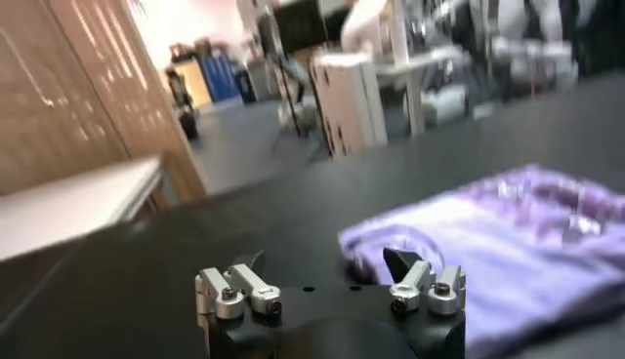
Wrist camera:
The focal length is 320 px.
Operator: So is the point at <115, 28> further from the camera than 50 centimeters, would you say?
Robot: yep
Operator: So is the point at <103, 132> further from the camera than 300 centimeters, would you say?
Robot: nope
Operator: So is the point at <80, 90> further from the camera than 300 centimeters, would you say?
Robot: nope
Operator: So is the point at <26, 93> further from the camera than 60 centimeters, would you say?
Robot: yep
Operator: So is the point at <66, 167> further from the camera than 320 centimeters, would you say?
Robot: nope
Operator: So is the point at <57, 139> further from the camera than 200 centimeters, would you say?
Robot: nope
